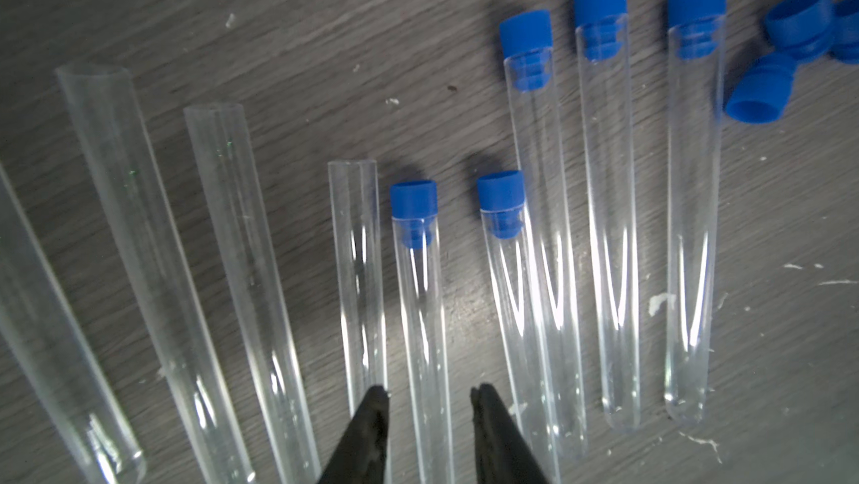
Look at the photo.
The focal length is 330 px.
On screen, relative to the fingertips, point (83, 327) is higher.
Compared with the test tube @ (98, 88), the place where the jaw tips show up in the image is lower.
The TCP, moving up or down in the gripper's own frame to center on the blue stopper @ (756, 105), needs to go 0.068 m up.
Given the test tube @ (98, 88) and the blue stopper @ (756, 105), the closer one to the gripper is the test tube.
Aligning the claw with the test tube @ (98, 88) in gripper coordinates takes 0.097 m left and 0.075 m up.
